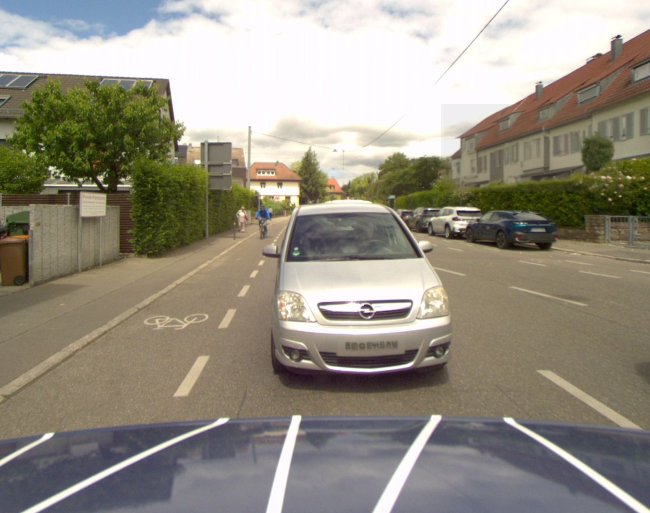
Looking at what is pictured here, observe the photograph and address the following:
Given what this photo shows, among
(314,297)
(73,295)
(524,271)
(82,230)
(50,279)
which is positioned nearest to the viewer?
(314,297)

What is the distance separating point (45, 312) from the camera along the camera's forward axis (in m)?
6.57

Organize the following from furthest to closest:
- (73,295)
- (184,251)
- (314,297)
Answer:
(184,251) > (73,295) > (314,297)

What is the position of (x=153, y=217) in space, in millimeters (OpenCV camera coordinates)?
(-5168, -1172, 11988)

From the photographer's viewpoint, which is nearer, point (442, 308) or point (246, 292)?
point (442, 308)

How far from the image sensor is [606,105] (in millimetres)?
26311

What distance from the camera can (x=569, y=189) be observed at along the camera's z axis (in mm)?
17961

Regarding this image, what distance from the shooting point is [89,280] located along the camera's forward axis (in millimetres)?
9174

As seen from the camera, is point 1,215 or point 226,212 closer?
point 1,215

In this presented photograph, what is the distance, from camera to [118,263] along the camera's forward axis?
37.9ft

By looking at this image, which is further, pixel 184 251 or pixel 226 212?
pixel 226 212

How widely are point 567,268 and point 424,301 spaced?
10.0 meters

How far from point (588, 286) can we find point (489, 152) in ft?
130

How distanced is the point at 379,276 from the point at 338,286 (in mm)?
437

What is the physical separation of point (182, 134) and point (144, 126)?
7.98 feet

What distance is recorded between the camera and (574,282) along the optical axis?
976 cm

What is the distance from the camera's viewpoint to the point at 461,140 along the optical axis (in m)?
76.9

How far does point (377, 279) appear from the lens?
3.93 metres

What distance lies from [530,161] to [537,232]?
2466 cm

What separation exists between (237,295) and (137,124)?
7.13m

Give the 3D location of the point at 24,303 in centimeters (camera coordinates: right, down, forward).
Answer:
(-537, 83, 711)

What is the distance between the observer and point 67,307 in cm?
695

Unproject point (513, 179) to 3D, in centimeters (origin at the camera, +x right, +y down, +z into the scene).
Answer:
(991, -419, 2244)
